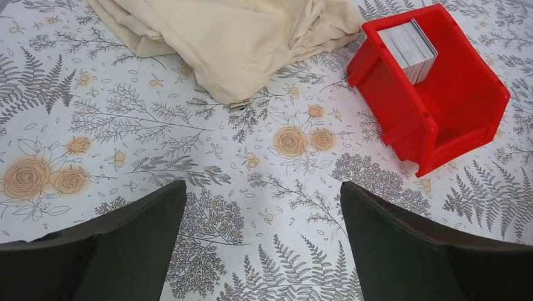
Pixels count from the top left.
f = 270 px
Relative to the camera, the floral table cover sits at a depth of 30.1 cm.
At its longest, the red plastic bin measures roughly 18.6 cm.
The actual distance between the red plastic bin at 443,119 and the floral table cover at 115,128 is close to 41.1 cm.
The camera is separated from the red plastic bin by 36.1 cm.
